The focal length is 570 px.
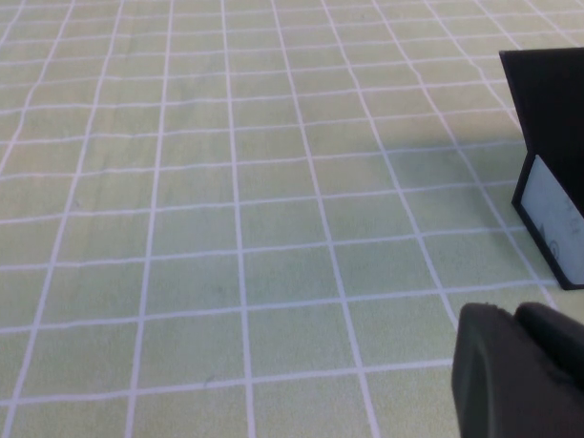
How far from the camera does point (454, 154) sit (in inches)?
14.27

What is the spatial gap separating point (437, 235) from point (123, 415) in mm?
178

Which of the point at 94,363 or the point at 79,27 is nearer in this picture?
the point at 94,363

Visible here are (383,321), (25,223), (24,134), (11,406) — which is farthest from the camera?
(24,134)

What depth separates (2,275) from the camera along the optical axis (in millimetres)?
290

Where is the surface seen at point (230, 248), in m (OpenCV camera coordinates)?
(-0.032, 0.016, 0.303)

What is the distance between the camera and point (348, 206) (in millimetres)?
327

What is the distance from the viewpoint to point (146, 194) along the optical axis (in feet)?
1.104

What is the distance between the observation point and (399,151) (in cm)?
36.5

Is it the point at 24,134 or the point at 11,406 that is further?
the point at 24,134

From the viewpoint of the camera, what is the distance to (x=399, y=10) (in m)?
0.535

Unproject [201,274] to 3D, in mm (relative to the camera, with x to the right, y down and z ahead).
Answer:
(-46, 28, 290)

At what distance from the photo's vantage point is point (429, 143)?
14.59 inches

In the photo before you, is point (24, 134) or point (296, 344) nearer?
point (296, 344)

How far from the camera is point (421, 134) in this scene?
379mm

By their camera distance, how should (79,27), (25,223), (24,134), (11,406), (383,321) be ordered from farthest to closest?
1. (79,27)
2. (24,134)
3. (25,223)
4. (383,321)
5. (11,406)

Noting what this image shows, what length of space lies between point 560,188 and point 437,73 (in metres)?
0.187

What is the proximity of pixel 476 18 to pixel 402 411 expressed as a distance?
0.400 meters

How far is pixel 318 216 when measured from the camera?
1.053 ft

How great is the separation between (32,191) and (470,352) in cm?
30.3

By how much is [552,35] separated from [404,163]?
9.07 inches

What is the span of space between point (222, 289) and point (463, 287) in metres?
0.117

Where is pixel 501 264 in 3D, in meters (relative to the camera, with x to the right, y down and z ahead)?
(0.105, 0.023, 0.292)
